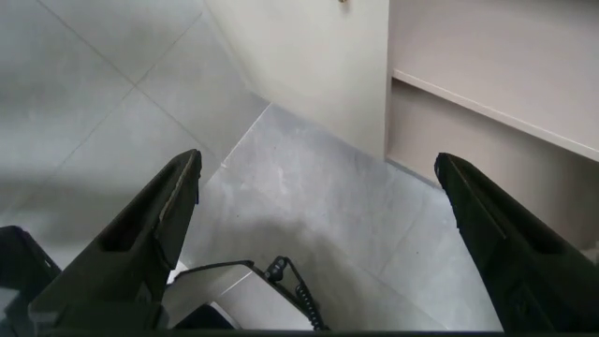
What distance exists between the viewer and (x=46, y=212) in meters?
0.582

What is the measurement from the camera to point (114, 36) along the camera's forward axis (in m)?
0.520

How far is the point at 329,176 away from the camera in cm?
86.6

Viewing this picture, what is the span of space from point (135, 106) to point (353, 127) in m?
0.440

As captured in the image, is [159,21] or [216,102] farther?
[216,102]

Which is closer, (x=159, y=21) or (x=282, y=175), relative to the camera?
(x=159, y=21)

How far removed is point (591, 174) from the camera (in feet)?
1.915

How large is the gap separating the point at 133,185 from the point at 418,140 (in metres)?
0.671

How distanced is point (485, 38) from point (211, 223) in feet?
2.620

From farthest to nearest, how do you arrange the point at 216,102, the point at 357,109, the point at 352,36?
the point at 216,102 → the point at 357,109 → the point at 352,36

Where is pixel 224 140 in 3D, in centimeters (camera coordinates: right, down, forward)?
(-21.5, -7.8, 87.6)

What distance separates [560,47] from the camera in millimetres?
432

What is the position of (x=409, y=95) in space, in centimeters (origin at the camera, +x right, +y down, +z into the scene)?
(27.5, -18.1, 75.5)

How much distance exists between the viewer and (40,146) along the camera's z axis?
0.519 m

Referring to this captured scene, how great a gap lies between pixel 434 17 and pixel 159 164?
2.159 feet

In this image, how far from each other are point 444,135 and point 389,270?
0.343 meters

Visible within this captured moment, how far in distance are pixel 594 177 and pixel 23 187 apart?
1058mm

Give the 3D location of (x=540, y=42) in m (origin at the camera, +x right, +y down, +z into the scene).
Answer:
(0.354, -0.184, 0.442)

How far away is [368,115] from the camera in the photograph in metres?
0.518

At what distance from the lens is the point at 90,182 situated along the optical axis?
62.3cm

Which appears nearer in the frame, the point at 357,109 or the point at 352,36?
the point at 352,36

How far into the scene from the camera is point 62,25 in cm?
45.7

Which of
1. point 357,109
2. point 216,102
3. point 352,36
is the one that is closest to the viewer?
point 352,36
